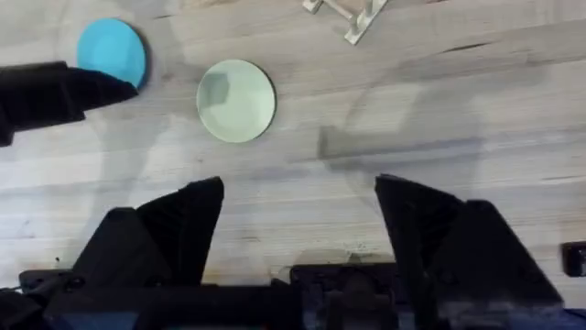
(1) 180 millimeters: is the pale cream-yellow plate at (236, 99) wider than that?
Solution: no
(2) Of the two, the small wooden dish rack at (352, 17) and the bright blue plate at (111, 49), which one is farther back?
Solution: the bright blue plate
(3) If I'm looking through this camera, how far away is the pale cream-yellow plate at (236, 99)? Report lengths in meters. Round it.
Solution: approximately 0.47 meters
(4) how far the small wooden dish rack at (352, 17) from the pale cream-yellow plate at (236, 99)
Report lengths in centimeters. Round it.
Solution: approximately 19 centimeters
